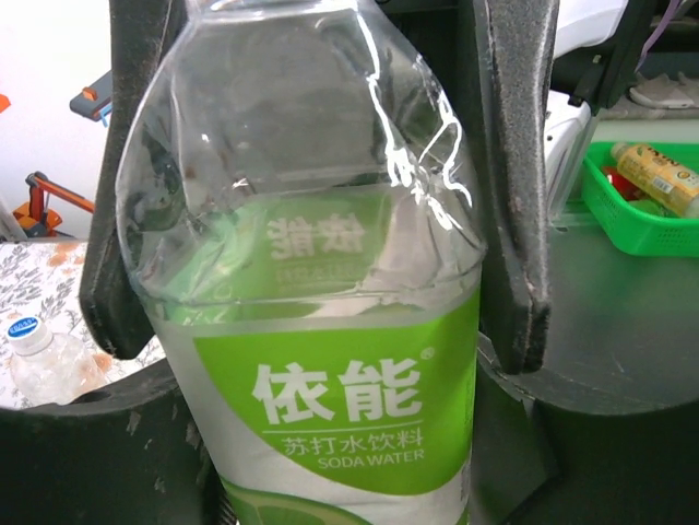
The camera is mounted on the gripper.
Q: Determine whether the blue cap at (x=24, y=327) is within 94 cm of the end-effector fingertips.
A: Yes
